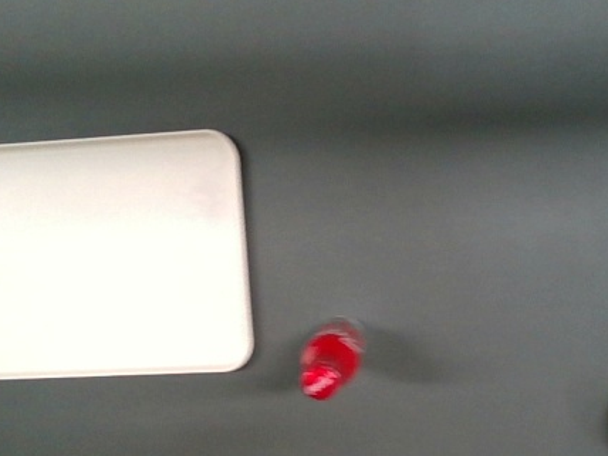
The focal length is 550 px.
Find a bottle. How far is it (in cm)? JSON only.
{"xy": [333, 354], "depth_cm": 47.4}
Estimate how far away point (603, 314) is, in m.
0.598
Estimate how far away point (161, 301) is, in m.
0.621
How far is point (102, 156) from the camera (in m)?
0.604
